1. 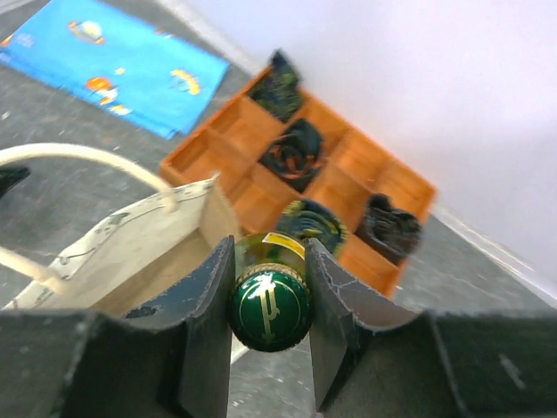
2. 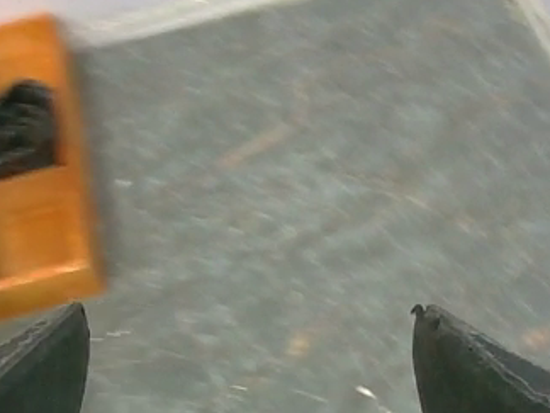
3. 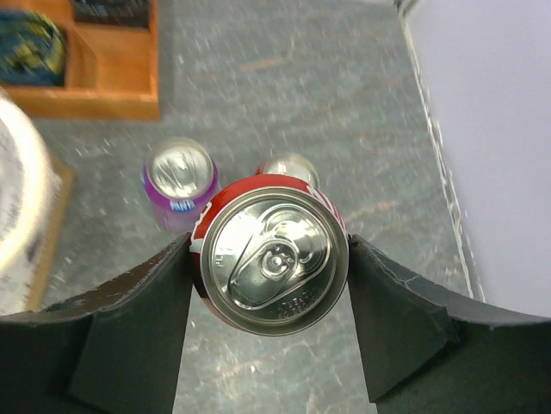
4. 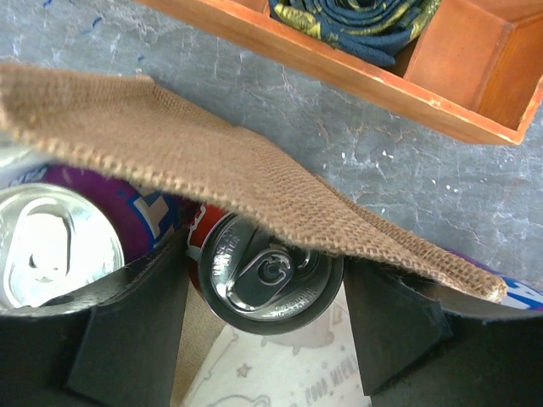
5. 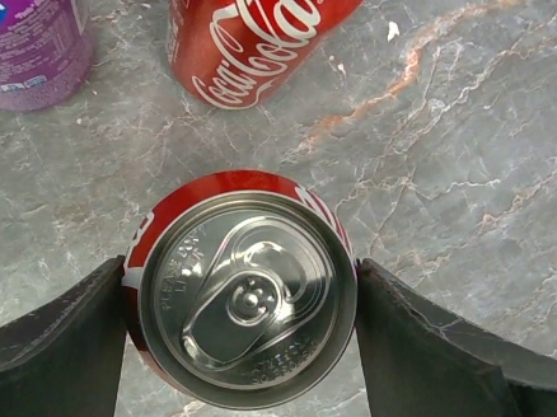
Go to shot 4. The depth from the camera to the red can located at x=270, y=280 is 11.8 cm.
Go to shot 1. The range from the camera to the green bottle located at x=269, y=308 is 10.7 cm.
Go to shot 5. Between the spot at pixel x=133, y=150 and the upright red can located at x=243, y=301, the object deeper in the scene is the spot at pixel x=133, y=150.
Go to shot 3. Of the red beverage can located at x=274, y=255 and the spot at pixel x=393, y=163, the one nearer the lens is the red beverage can located at x=274, y=255.
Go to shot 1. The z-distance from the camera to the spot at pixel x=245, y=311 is 10.7 cm.
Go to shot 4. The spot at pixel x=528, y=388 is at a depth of 4.6 cm.
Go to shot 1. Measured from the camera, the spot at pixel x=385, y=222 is 51.6 cm away.
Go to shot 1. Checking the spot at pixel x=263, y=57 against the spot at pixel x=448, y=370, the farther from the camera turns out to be the spot at pixel x=263, y=57.
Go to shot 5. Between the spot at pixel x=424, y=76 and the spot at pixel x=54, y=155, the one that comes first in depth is the spot at pixel x=54, y=155.
